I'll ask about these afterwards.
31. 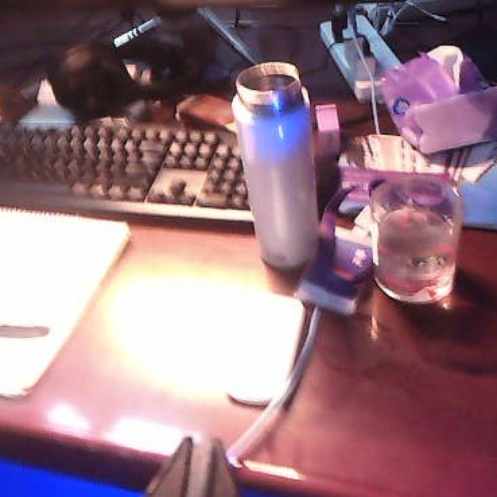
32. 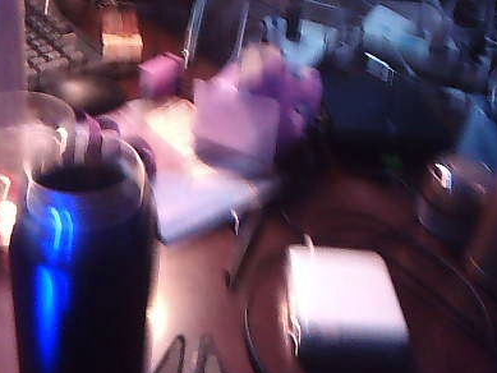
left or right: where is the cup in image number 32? left
